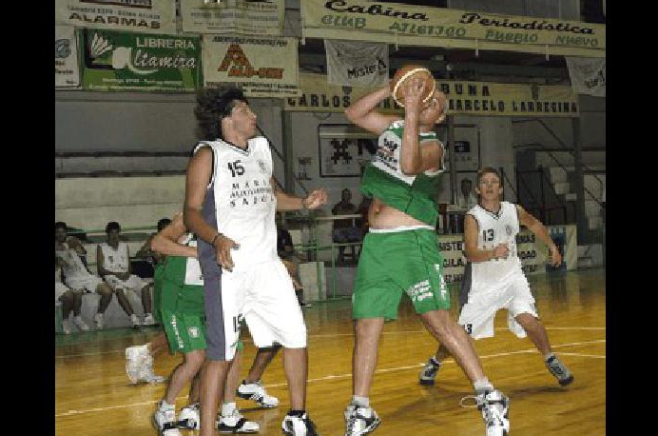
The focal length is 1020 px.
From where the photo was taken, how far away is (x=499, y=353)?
10.0 meters

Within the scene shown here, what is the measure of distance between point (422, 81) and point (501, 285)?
2911mm

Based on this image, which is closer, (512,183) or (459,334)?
(459,334)

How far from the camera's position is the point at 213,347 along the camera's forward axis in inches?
209

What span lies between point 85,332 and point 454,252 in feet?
27.5

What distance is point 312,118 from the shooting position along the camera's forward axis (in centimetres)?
2371

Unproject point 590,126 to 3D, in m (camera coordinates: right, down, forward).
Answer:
(7.45, -2.62, 29.11)

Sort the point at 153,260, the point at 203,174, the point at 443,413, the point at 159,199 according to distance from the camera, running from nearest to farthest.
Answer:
1. the point at 203,174
2. the point at 443,413
3. the point at 153,260
4. the point at 159,199

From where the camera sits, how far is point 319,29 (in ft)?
60.5

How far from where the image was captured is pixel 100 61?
55.6 ft

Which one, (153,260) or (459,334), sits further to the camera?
(153,260)

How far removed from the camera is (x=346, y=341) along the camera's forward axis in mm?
11930

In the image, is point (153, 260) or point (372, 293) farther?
point (153, 260)

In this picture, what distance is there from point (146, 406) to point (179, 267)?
178 centimetres

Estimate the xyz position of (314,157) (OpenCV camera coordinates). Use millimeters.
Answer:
(-341, -1399, 23634)

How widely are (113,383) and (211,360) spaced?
4.56 meters

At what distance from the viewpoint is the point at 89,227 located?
18337 mm

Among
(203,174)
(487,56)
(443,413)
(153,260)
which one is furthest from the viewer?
(487,56)

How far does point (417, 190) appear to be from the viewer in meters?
5.84

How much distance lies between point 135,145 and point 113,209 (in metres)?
2.34

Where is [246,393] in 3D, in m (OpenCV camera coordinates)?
(-0.60, 1.28, 7.44)

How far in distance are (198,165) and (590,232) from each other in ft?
71.0

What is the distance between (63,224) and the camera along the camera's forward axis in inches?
600
